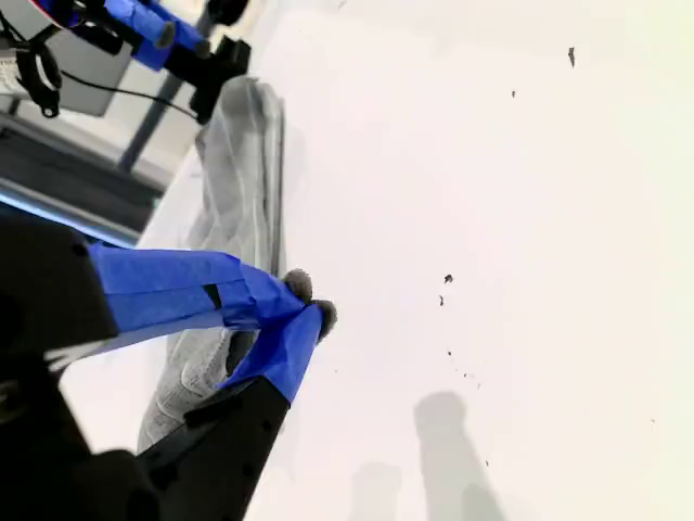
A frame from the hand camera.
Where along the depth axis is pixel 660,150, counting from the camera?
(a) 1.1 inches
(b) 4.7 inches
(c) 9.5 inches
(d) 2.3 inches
(b)
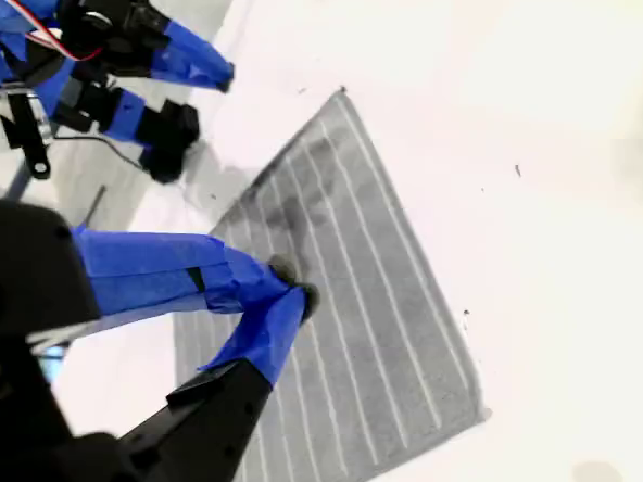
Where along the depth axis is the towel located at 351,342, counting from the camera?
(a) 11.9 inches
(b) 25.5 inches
(a)
